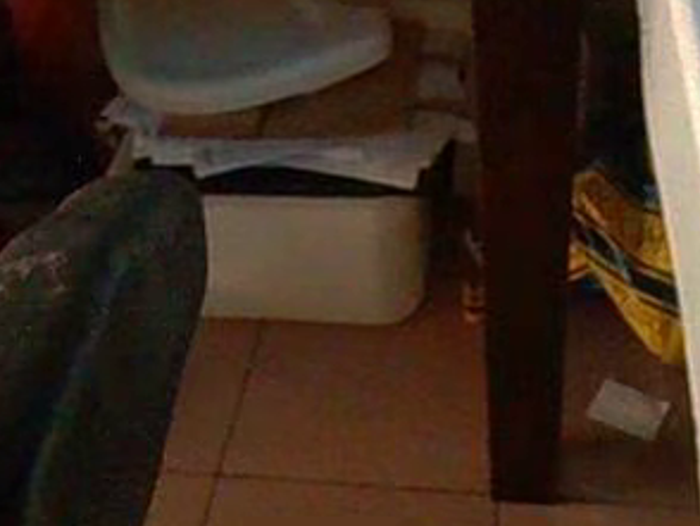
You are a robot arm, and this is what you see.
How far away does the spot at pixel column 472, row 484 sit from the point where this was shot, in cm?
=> 88.1
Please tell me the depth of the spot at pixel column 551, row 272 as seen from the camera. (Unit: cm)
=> 65.2
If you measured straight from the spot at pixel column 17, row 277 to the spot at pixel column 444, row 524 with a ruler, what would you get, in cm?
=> 82.7
